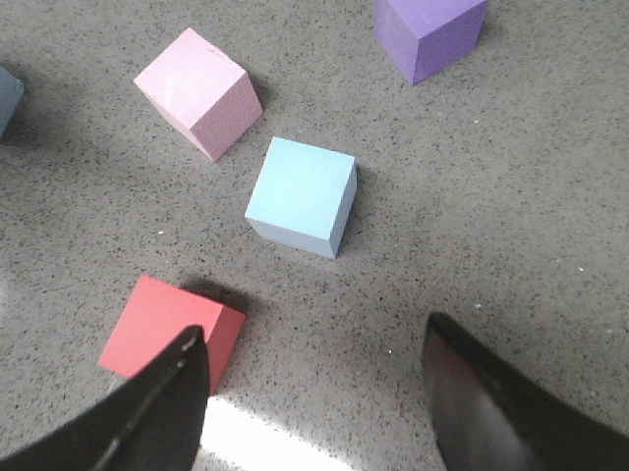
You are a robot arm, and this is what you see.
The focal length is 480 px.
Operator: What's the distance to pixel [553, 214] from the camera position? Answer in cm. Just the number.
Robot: 35.7
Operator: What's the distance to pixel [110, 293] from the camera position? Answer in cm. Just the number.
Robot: 37.8
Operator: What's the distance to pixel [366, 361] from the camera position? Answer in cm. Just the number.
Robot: 34.2
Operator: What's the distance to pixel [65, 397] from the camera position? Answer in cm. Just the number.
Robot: 35.9
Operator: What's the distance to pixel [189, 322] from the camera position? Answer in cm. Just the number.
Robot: 30.3
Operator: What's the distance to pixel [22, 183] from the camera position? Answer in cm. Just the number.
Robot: 41.5
